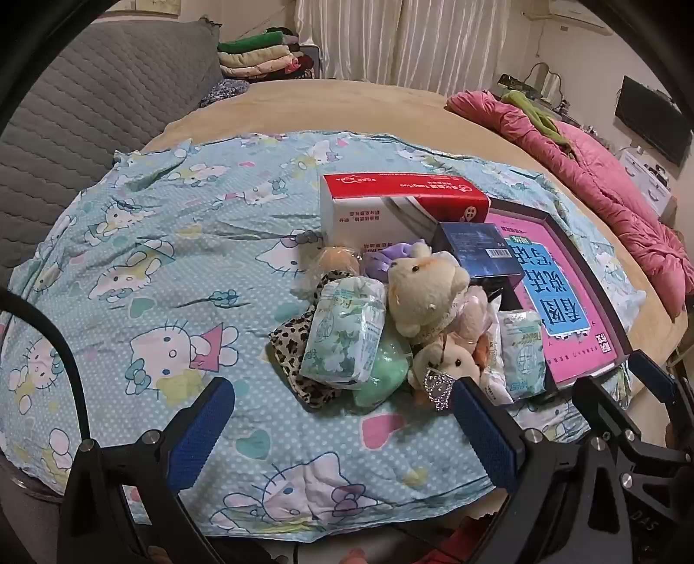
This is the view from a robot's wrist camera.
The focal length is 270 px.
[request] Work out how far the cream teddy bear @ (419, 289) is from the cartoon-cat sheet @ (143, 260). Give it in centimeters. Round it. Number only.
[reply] 32
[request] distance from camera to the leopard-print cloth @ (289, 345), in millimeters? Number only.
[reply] 210
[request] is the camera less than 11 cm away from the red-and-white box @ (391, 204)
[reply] nope
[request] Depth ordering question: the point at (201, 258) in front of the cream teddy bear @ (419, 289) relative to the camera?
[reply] nope
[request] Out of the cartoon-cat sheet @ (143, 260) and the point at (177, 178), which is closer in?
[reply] cartoon-cat sheet @ (143, 260)
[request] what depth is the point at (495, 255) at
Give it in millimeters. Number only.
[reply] 225
